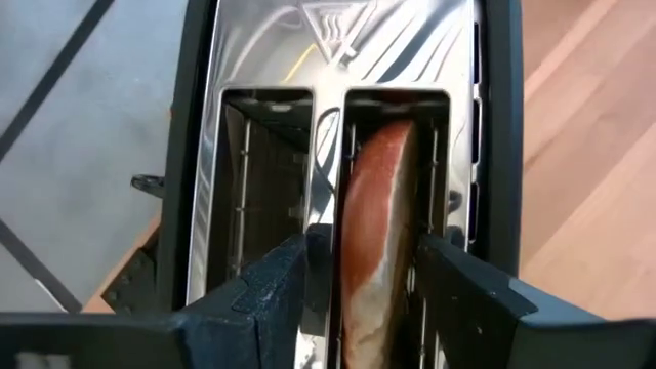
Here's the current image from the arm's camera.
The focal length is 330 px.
Between the surface at (104,67) and the surface at (602,91), which is at greater depth? The surface at (104,67).
Between the surface at (281,273) and the surface at (206,83), which is at greater depth? The surface at (206,83).
Between the surface at (409,67) and the surface at (612,145), which is at greater depth? The surface at (612,145).
Tell me the distance between the camera and the surface at (23,132). Roughly 55.3 inches.
Next, the distance between the surface at (104,67) and the surface at (409,67). Roughly 63.9 inches.
Between the surface at (281,273) and the surface at (23,132), how far is it? Roughly 74.1 inches.
